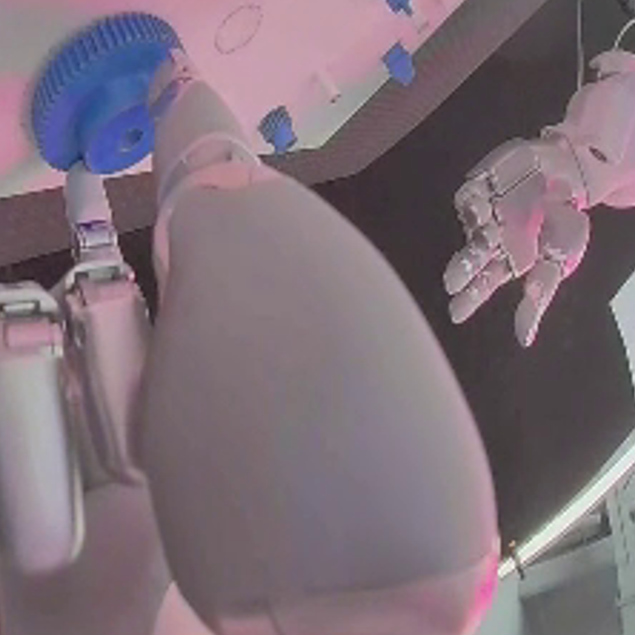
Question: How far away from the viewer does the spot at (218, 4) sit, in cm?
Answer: Roughly 11.7 cm.

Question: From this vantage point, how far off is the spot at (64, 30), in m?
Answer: Roughly 0.078 m.

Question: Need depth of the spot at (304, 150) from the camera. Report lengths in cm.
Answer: Roughly 36.7 cm.

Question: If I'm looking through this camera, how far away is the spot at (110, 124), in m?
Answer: Roughly 0.096 m.

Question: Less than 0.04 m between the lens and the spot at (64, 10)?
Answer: No.

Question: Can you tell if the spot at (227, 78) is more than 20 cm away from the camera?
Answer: No.

